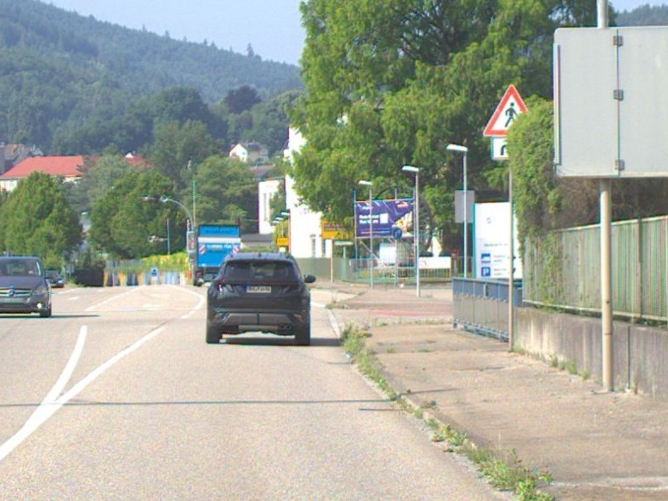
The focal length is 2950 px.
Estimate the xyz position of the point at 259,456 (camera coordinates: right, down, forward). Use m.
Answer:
(-0.59, 1.63, 23.41)

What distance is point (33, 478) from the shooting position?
20.6 meters

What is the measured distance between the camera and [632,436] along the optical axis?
24518 mm

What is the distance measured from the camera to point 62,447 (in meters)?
24.1

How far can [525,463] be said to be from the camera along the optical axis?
21320mm

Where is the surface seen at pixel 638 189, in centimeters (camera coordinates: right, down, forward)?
(310, -62, 3013)

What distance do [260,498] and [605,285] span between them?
17.4 meters

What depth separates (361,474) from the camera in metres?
21.5

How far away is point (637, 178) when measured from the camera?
98.5ft

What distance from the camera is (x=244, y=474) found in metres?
21.2

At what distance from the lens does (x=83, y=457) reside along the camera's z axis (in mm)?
23032

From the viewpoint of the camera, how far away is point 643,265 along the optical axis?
32.3 m

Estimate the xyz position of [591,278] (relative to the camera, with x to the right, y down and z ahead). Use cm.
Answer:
(329, 36, 3777)

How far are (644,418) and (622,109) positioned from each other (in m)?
4.53
